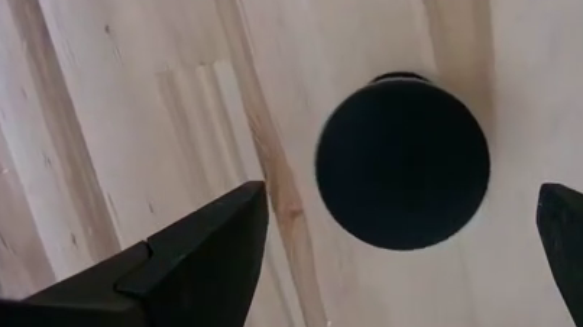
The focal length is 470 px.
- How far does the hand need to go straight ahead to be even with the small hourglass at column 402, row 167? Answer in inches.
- 0.6 in
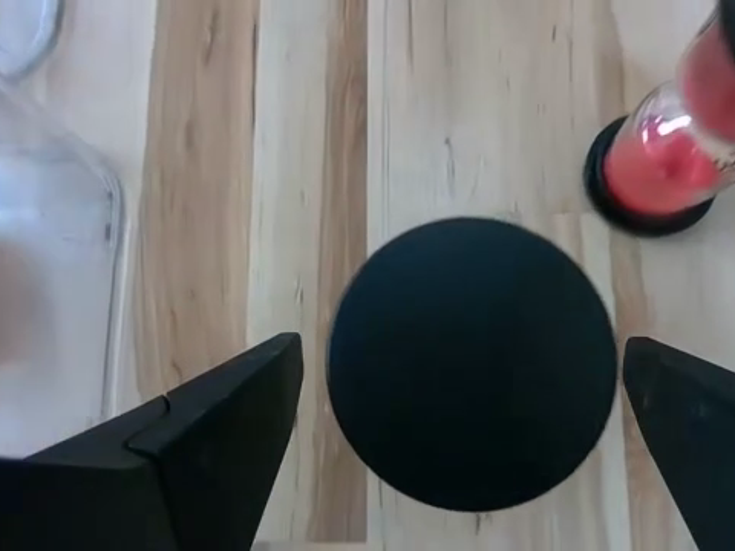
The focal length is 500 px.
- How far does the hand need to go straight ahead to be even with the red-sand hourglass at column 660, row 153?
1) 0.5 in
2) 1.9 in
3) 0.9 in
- 2
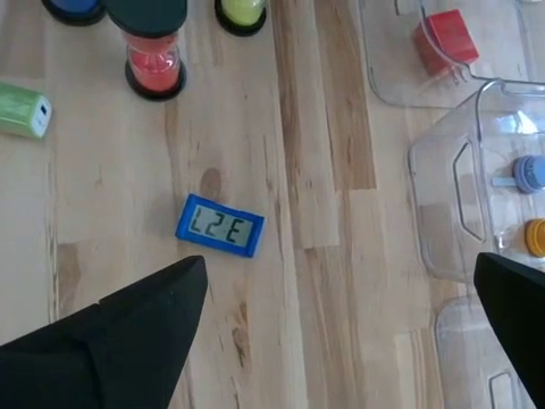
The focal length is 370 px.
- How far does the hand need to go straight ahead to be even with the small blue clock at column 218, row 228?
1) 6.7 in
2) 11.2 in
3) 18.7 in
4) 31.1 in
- 1
